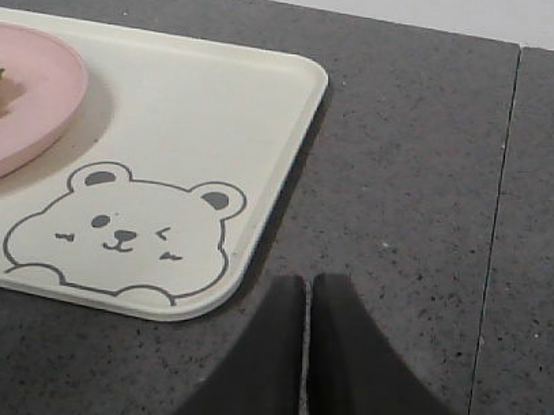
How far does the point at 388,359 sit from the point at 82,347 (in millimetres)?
246

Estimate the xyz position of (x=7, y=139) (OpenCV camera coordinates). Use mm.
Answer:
(-163, -42, 417)

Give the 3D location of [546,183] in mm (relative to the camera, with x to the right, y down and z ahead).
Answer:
(171, -16, 419)

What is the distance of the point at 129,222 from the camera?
37.1 cm

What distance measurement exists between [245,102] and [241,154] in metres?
0.063

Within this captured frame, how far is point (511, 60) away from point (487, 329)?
306mm

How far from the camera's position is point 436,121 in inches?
18.58

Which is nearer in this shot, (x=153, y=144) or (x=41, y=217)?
(x=41, y=217)

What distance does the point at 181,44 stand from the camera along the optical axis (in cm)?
52.5

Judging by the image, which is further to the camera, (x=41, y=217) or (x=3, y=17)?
(x=3, y=17)

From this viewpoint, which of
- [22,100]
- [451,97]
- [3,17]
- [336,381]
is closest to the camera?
[336,381]

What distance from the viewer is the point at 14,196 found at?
38.4 centimetres

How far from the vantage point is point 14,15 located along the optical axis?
1.781 feet

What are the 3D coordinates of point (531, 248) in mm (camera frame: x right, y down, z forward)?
(142, 23, 371)

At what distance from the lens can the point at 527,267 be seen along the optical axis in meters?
0.359

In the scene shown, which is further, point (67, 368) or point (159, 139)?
point (159, 139)

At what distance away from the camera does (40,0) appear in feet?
1.985

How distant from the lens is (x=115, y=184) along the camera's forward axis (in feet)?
1.301

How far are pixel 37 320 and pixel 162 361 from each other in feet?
0.208

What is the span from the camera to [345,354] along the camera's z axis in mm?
89

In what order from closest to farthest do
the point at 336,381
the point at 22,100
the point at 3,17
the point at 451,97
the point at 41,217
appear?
the point at 336,381 → the point at 41,217 → the point at 22,100 → the point at 451,97 → the point at 3,17

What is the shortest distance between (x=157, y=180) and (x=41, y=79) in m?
0.135
